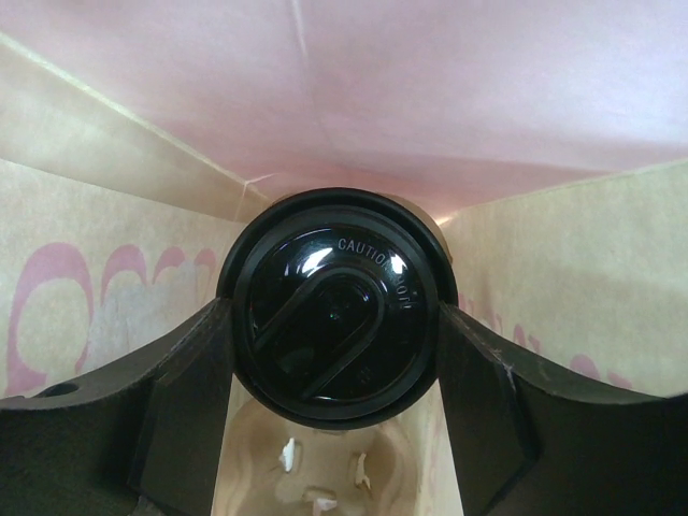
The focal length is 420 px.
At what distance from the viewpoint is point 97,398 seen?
65mm

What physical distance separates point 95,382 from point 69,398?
14 millimetres

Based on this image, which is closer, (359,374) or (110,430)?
(110,430)

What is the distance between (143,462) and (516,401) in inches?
2.78

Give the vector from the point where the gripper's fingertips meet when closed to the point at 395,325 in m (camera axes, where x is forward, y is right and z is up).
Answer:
(-0.006, 0.020, -0.004)

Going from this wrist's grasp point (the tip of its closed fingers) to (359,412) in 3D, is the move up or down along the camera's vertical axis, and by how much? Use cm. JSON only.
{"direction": "down", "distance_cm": 3.4}

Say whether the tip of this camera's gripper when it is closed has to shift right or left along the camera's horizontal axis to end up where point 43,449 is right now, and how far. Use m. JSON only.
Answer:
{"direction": "left", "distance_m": 0.034}

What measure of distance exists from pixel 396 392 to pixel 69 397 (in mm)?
103

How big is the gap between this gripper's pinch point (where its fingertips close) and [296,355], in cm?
2.0

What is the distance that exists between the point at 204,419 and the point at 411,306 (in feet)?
0.24

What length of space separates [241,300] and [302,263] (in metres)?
0.02

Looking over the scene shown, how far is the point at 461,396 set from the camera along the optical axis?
0.376 feet

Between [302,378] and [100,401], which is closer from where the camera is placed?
[100,401]

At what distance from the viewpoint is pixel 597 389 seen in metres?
0.07

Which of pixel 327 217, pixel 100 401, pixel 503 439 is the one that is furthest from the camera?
pixel 327 217

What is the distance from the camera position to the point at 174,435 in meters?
0.09

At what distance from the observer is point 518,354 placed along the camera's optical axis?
97 mm

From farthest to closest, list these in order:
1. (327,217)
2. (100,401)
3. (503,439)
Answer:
1. (327,217)
2. (503,439)
3. (100,401)

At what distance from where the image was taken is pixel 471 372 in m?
0.11

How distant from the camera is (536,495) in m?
0.07

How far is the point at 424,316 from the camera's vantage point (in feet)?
0.47

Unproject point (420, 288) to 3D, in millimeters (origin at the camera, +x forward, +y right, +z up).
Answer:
(142, 25, -10)

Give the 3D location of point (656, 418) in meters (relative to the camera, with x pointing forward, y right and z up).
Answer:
(0.046, 0.034, -0.017)

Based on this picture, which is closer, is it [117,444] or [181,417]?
[117,444]

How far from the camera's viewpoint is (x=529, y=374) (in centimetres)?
8.3

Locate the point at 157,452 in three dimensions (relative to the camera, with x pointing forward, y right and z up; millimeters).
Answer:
(82, -37, -38)
